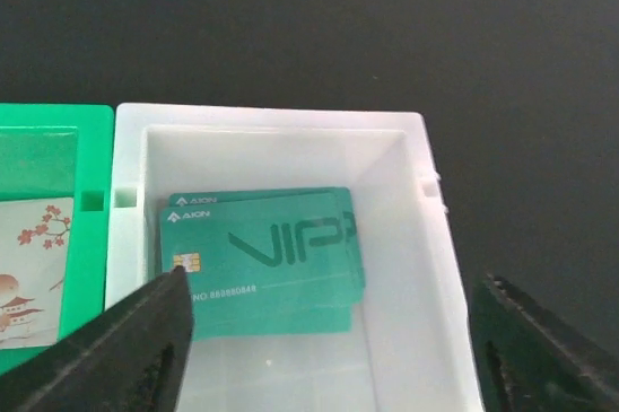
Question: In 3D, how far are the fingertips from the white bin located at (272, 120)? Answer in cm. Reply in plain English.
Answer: Measured from the fingertips, the white bin located at (272, 120) is 8.8 cm away.

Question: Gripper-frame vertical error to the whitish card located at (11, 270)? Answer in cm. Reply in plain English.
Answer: The gripper's vertical error to the whitish card located at (11, 270), expressed in its own frame, is 5.2 cm down.

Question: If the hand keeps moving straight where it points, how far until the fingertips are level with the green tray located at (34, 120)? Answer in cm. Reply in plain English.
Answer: The fingertips would come level with the green tray located at (34, 120) after a forward move of 6.0 cm.

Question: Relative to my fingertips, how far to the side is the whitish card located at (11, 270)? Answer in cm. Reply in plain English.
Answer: The lateral shift required before the jaws line up with the whitish card located at (11, 270) is 13.1 cm to the left.

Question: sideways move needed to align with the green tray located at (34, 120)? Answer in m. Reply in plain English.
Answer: The side-to-side move that centers the gripper on the green tray located at (34, 120) is 0.098 m to the left.

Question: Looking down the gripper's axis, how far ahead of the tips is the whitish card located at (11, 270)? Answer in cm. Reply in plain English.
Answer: Only counting the approach direction, the whitish card located at (11, 270) is forward of the fingertip plane by 6.5 cm.

